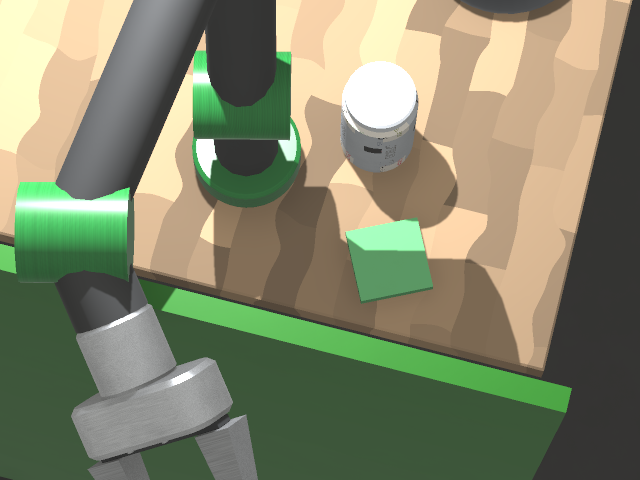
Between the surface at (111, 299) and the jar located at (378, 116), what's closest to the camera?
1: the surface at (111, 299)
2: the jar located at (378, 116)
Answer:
1
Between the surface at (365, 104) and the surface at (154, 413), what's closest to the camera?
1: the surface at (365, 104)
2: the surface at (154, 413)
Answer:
2
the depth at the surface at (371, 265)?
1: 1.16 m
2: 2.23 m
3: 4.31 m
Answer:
2
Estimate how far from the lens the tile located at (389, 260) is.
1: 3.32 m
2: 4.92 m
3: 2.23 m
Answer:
3
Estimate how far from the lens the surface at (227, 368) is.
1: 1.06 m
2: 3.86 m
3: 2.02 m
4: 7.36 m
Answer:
3
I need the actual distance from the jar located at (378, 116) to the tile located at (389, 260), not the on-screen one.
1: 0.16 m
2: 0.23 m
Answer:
1
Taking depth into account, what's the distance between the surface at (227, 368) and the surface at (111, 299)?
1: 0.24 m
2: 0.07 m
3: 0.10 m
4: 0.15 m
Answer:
1
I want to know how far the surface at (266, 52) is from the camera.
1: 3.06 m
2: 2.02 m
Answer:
2
